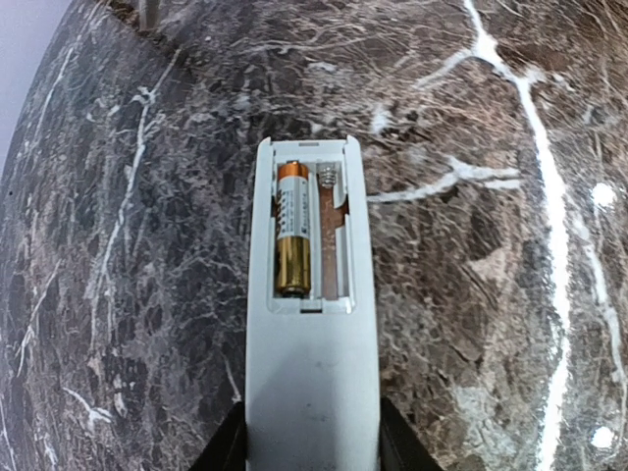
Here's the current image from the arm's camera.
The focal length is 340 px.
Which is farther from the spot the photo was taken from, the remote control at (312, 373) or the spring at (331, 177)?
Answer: The spring.
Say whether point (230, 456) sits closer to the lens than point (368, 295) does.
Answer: Yes.
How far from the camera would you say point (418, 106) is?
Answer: Approx. 13.8 centimeters.
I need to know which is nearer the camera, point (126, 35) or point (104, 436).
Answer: Point (104, 436).
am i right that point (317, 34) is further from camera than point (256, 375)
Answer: Yes.
